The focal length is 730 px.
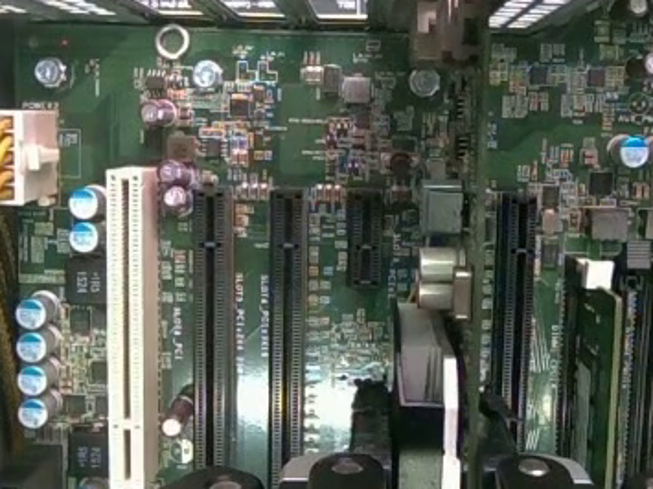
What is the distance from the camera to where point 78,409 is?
211mm

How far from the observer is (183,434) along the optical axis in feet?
0.686

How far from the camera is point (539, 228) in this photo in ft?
0.642

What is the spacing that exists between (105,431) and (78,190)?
0.068 metres

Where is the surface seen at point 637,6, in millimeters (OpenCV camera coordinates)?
(80, -61, 175)

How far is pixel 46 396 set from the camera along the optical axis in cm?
20.8

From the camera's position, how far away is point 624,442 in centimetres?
20.3

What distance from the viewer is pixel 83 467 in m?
0.211

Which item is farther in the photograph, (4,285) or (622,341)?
(4,285)

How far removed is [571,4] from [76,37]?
129mm

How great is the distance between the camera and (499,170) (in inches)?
7.64

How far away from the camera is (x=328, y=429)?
208mm

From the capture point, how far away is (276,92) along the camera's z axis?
0.195m

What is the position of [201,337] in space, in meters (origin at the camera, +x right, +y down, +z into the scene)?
(-0.034, 0.025, 0.206)

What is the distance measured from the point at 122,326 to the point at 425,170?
0.090 m

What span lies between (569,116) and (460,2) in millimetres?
68

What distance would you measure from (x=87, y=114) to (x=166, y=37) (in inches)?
1.18

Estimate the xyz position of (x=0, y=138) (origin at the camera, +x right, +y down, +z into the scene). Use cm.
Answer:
(-7.7, -2.5, 17.7)

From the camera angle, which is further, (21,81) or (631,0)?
(21,81)

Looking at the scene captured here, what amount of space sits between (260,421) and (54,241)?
0.075 meters
